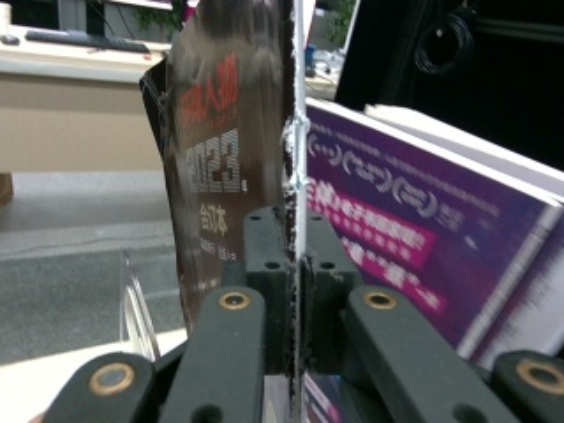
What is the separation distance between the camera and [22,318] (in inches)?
45.02

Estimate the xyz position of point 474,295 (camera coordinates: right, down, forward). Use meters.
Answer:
(0.099, 0.043, 0.205)

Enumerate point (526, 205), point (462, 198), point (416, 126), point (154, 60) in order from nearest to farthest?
point (526, 205)
point (462, 198)
point (416, 126)
point (154, 60)

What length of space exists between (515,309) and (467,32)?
1180 millimetres

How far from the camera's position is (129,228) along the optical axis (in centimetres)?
170.4

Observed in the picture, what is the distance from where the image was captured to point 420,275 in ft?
0.750

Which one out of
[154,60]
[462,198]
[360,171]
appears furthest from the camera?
[154,60]

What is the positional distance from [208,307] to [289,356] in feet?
0.088

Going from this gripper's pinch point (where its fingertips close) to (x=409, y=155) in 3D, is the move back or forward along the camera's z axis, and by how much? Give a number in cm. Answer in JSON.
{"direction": "forward", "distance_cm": 11.4}

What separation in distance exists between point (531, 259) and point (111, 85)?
53.85 inches

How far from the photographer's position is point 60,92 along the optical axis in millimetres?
1205

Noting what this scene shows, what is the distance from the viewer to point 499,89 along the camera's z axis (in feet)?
3.687

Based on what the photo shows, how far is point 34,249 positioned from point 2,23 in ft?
2.748

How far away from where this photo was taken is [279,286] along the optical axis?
0.080 meters

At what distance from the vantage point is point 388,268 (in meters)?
0.246

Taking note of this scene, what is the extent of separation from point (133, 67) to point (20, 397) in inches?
46.75

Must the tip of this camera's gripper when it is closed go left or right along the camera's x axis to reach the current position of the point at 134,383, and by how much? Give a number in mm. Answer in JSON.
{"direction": "left", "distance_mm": 21}

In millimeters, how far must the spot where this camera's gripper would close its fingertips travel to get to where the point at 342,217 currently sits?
164

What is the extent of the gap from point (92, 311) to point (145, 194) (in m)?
0.885

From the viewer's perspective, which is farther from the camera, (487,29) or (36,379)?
(487,29)

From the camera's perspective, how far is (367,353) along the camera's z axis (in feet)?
0.211

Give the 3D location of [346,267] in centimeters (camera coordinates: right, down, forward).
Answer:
(1.3, 1.2, 8.2)

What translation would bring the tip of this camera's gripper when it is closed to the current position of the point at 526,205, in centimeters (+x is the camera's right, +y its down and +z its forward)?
(11.1, -1.0, 6.9)

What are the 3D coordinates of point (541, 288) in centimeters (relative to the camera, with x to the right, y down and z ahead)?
(16.1, 4.8, 25.0)

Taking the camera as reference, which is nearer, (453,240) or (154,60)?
(453,240)

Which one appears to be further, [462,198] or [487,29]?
[487,29]

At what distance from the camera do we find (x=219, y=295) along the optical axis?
71mm
